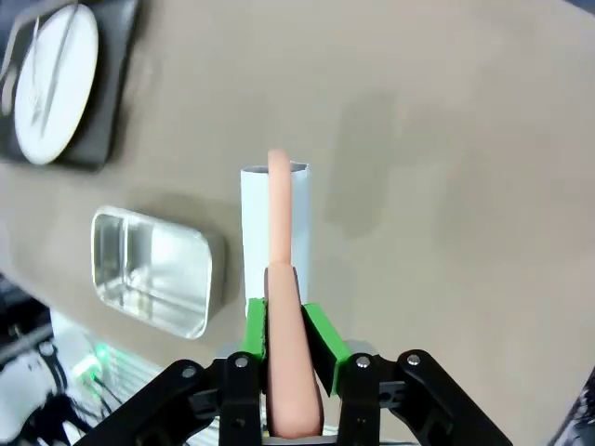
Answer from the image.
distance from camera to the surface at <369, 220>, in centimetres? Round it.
34 cm.
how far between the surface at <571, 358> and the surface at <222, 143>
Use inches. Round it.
20 in.
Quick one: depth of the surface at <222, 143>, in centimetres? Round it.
37 cm.
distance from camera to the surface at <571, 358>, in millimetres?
300 mm.
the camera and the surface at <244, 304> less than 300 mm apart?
No.
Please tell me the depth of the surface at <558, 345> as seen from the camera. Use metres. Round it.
0.30 m.
